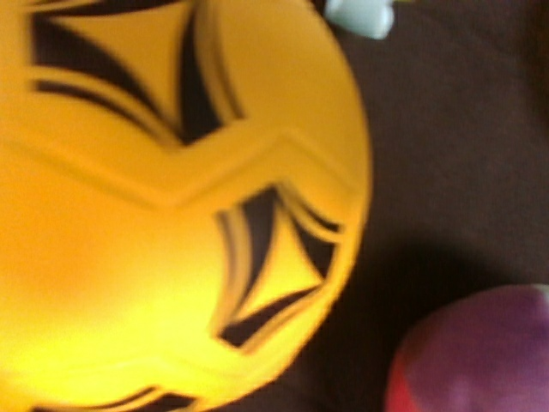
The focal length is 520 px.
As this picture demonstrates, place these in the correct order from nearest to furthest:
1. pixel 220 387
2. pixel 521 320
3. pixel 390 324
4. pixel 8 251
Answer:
pixel 8 251 → pixel 220 387 → pixel 521 320 → pixel 390 324

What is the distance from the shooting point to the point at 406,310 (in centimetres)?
24.3

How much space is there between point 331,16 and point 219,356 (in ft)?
0.459

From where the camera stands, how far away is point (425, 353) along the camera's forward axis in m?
0.188

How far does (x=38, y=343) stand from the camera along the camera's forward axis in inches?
4.37

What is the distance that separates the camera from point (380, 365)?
9.55 inches

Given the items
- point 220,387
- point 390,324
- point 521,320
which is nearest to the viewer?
point 220,387

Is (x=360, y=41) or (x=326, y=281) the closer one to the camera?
(x=326, y=281)

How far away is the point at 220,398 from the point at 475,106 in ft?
0.574

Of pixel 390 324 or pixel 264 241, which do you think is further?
pixel 390 324

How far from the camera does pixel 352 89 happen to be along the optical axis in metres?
0.159

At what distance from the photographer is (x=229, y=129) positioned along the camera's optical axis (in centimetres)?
11.8

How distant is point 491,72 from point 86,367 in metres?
0.213

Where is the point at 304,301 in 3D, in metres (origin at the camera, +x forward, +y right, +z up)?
(0.140, 0.008, -0.025)

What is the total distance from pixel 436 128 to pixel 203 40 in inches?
6.07

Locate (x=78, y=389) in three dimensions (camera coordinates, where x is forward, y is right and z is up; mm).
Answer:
(122, -46, -42)

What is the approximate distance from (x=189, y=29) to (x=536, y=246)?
19.6 cm

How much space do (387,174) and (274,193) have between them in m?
0.131

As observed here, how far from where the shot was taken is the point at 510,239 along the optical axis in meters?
0.242

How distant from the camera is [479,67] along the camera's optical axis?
0.242 metres

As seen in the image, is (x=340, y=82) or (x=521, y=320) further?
(x=521, y=320)

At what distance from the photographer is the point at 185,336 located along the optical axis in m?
0.122

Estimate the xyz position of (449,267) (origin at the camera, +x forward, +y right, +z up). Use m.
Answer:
(0.243, 0.081, -0.028)
